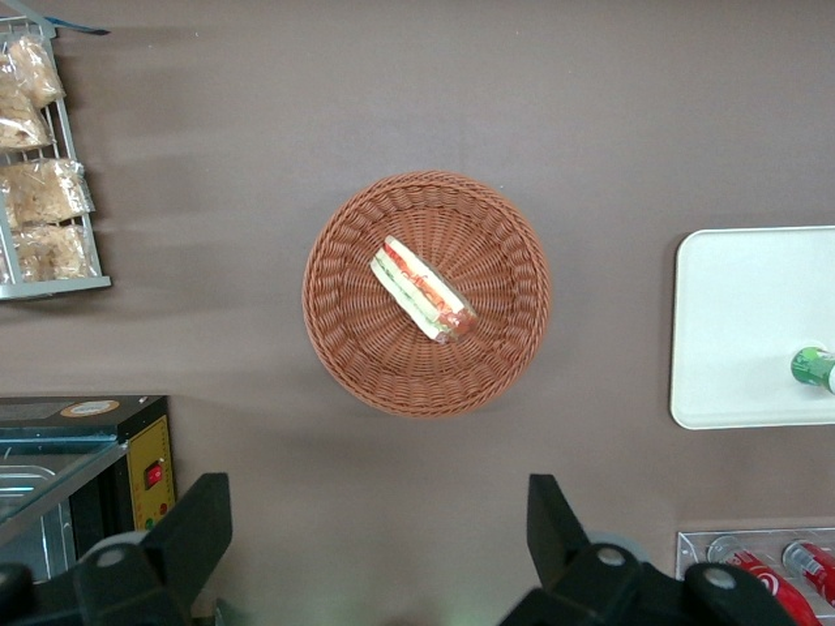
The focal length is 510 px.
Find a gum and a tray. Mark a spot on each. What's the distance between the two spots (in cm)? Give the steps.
Gum: pixel (813, 368), depth ≈ 61.3 cm
Tray: pixel (744, 326), depth ≈ 64.1 cm
Difference in the image plane ≈ 8.4 cm
Depth difference = 64.1 - 61.3 = 2.8 cm
Distance = √(difference in the image plane² + depth difference²) = √(8.4² + 2.8²) = 8.9 cm
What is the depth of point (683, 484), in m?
0.675
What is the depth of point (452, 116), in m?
0.596
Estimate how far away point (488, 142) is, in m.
0.602
